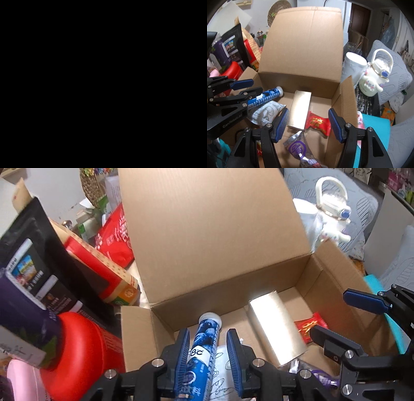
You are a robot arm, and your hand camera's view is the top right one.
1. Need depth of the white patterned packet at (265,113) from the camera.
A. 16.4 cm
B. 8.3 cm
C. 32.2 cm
A
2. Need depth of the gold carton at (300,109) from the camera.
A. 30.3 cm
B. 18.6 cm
B
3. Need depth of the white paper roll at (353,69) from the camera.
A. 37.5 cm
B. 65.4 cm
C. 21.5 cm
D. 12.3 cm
C
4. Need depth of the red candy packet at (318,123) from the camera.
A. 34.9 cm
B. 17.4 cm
B
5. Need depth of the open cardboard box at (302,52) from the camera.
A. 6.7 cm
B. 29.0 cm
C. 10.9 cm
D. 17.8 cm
D
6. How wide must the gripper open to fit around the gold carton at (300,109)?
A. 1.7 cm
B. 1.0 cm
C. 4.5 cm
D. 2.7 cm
C
